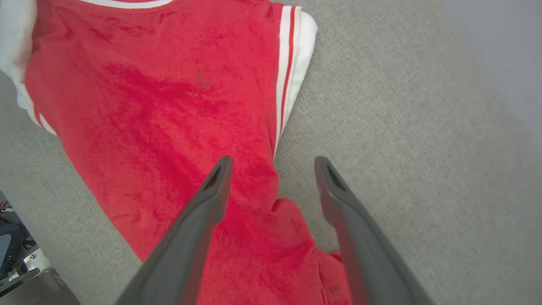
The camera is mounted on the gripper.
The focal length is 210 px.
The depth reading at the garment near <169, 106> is 0.163 metres.
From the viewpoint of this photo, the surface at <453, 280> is 0.191 metres away.
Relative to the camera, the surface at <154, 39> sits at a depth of 0.168 metres.
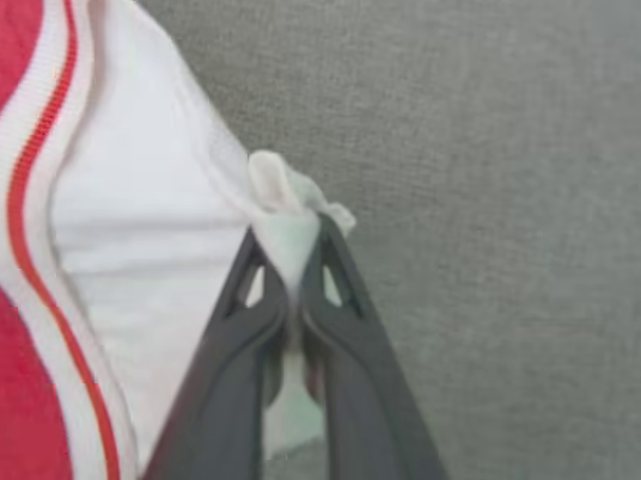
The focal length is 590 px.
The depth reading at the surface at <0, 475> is 0.160 metres.
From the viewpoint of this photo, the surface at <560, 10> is 0.209 metres away.
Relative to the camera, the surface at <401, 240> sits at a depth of 0.190 metres.
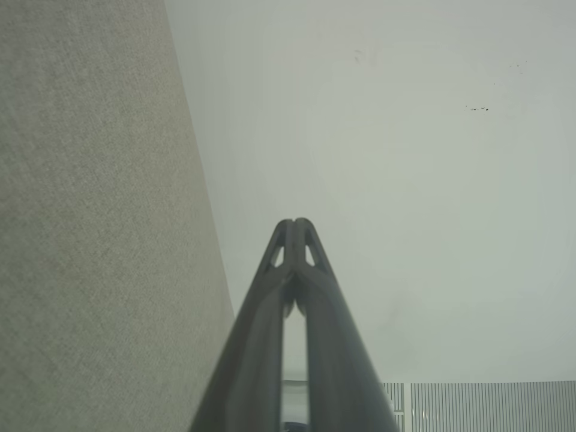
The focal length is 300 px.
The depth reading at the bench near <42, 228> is 0.157 metres.
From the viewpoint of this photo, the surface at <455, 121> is 0.564 metres away.
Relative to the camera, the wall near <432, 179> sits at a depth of 0.645 metres.
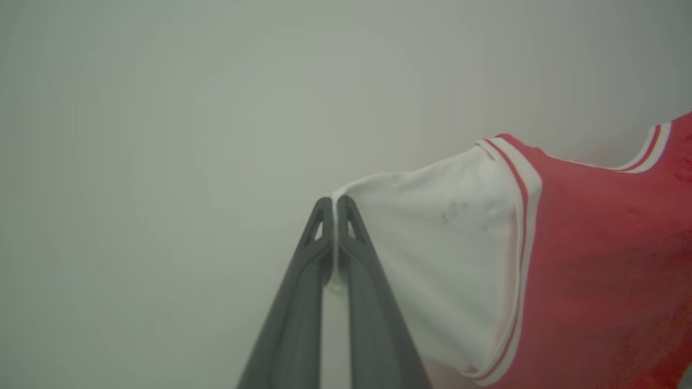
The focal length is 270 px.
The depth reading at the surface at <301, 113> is 0.348 metres.
